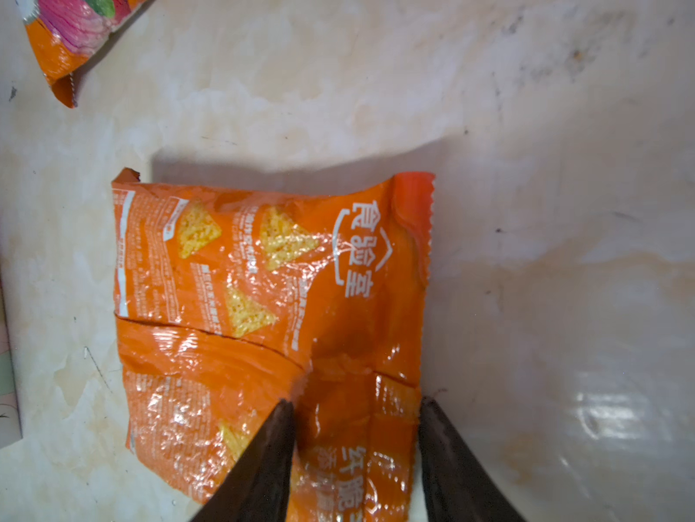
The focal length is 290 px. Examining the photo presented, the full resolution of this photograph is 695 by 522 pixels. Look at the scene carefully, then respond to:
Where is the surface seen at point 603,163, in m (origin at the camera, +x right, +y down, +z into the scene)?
(0.068, -0.024, 0.075)

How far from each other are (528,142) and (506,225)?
23 millimetres

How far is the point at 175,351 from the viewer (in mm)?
115

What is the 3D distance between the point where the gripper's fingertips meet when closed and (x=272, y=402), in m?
0.028

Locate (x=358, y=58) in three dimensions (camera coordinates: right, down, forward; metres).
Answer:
(0.004, -0.067, 0.102)

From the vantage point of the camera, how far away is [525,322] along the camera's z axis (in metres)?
0.086

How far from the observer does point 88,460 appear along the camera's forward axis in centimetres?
19.9

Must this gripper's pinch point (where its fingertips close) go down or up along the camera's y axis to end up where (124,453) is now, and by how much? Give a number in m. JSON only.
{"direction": "down", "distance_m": 0.059}

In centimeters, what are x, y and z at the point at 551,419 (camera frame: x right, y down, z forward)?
(5.9, 4.3, 8.5)

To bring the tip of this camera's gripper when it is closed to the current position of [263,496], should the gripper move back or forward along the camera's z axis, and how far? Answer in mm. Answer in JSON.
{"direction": "back", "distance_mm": 27}

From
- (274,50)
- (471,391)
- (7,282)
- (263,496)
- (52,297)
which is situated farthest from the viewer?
(7,282)

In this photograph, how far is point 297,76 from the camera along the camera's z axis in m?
0.113

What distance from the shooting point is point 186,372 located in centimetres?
11.4

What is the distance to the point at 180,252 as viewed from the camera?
10.3cm

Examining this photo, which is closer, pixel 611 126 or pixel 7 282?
pixel 611 126

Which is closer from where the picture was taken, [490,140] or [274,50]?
[490,140]

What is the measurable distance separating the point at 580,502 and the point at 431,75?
0.411 feet

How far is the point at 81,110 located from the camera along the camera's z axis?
17.8 cm

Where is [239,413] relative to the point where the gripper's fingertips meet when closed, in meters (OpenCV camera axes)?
(-0.041, 0.002, 0.009)

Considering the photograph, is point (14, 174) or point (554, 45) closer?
point (554, 45)

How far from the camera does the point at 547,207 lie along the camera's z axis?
8.1 centimetres

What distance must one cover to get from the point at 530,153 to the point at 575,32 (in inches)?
1.20

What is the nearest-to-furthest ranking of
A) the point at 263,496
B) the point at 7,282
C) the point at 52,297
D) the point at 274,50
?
the point at 263,496
the point at 274,50
the point at 52,297
the point at 7,282

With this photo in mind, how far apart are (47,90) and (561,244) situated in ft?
0.977

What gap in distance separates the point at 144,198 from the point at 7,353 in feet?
0.810

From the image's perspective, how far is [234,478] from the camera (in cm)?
6.8

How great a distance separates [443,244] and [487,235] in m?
0.013
